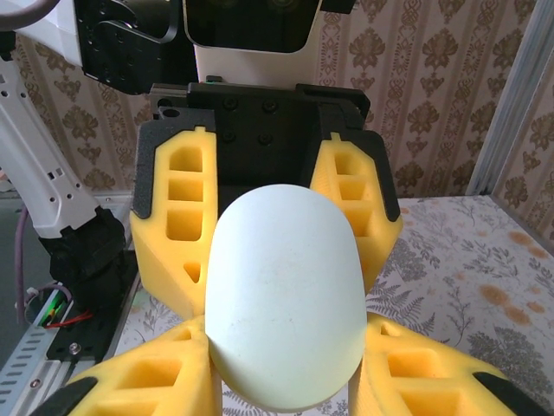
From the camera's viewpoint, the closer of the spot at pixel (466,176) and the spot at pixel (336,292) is the spot at pixel (336,292).
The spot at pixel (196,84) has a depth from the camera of 13.2 cm.
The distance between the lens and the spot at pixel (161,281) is 9.7 cm.
